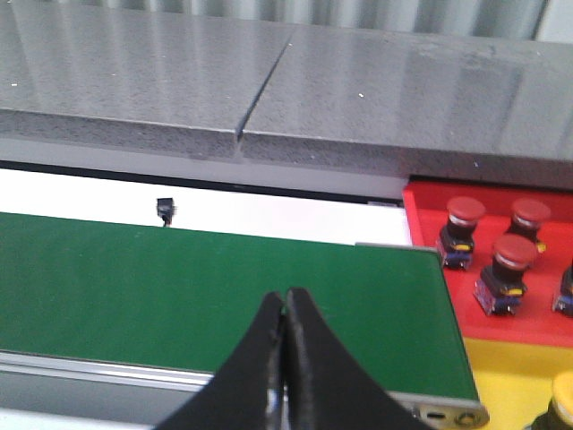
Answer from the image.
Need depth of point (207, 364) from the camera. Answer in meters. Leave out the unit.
0.300
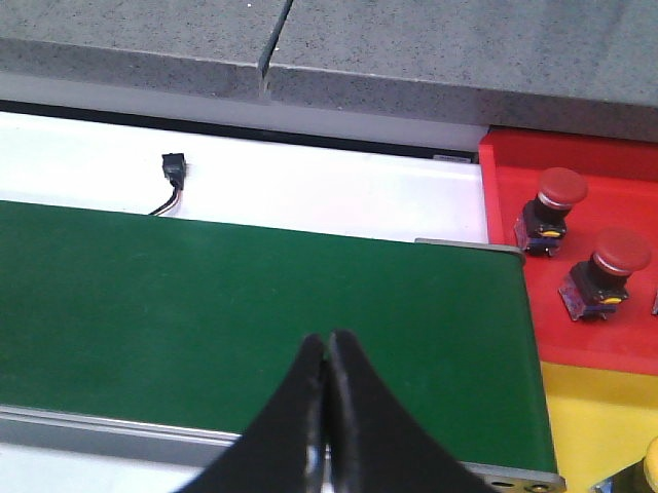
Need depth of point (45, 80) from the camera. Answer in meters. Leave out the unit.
0.522
